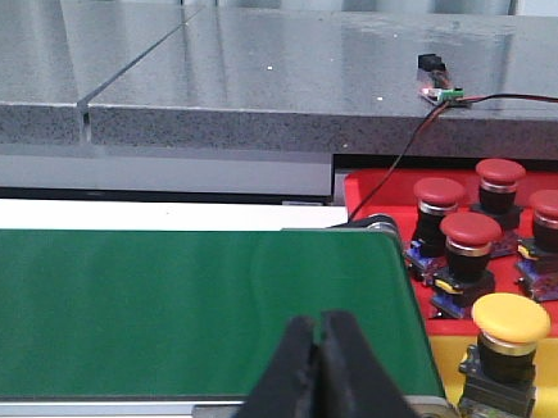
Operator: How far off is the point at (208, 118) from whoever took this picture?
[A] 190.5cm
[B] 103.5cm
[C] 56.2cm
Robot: [C]
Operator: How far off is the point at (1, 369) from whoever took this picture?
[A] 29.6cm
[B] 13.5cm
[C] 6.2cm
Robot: [A]
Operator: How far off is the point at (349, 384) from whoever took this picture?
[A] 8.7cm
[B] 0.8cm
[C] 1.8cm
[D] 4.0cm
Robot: [A]
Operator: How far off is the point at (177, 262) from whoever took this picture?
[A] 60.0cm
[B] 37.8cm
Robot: [B]
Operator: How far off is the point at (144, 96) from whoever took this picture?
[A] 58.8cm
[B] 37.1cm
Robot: [A]
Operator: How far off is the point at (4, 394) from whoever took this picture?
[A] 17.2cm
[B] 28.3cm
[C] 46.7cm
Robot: [B]
